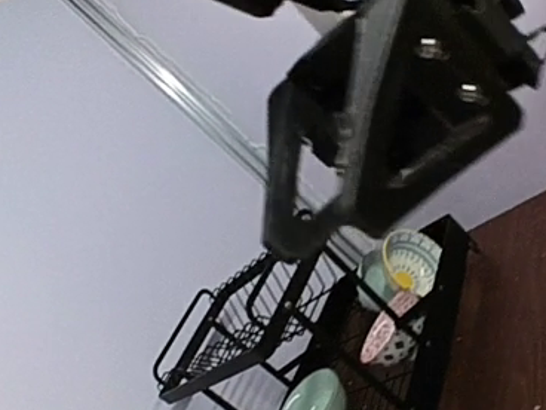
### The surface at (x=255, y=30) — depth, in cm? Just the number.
83.1

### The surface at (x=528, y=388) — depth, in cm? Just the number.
44.7

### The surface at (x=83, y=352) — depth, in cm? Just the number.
66.5

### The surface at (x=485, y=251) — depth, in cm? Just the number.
71.8

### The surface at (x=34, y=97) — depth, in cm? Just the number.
80.3

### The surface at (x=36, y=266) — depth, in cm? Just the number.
68.4

